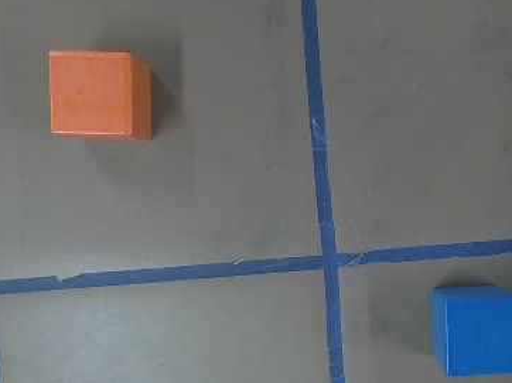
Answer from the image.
> how wide the orange block located at (99, 88) is (cm)? Answer in JSON.
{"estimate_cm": 6.1}
> If I drew a straight line from the blue block located at (478, 321) to the orange block located at (99, 88), how long would it be (cm)? Answer in JSON.
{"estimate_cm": 27.1}
